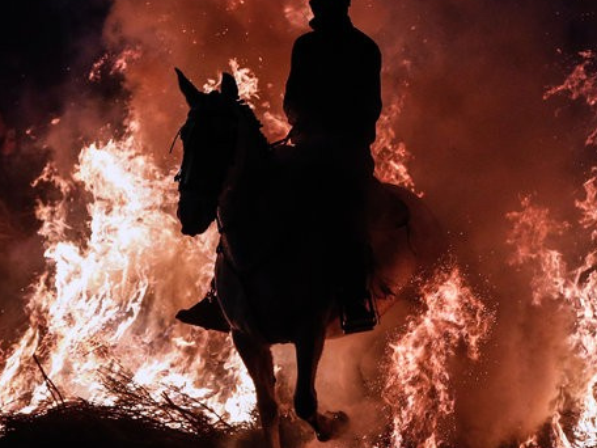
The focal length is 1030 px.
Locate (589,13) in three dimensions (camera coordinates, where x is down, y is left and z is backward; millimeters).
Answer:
(-2629, -3645, -12899)

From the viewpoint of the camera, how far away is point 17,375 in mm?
10155

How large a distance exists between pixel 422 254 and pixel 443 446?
5.38ft

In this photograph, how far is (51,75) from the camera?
67.4 ft

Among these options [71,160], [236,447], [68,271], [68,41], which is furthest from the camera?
[68,41]

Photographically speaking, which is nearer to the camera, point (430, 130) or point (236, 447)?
point (236, 447)

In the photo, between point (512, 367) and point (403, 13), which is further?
point (403, 13)

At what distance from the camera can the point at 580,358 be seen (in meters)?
9.83

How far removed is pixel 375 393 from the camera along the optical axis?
958cm

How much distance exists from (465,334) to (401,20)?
4064 mm

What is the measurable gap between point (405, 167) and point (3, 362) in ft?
15.3

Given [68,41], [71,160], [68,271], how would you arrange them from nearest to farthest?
[68,271], [71,160], [68,41]

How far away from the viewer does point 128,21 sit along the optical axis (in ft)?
41.0

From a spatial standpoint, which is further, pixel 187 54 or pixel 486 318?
pixel 187 54

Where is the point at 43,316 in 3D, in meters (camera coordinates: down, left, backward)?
(0.96, 2.65, -10.72)

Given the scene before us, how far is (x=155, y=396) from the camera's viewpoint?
9.75 m

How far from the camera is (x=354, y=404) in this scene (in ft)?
31.4

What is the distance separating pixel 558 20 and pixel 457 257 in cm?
377

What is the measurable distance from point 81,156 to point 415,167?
12.1ft

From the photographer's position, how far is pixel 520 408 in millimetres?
9578

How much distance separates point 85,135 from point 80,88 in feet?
3.75

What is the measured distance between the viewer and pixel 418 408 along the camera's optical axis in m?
9.14

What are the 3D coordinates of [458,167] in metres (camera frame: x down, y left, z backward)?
(-0.62, -1.75, -11.26)
